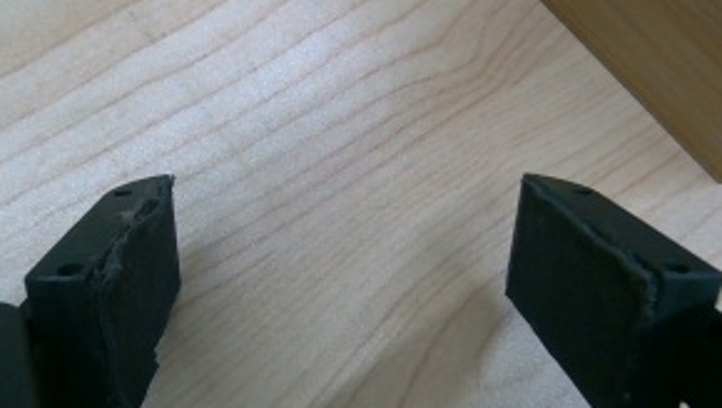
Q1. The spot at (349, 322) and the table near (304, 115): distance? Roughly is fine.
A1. 46 mm

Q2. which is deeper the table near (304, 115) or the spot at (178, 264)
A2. the table near (304, 115)

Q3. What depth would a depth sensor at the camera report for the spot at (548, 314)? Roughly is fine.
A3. 90 mm

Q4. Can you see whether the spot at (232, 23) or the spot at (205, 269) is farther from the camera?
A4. the spot at (232, 23)

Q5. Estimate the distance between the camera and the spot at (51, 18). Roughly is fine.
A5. 118 mm

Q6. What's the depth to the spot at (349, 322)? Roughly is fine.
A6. 105 mm

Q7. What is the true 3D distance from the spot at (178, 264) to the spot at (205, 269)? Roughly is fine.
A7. 9 mm

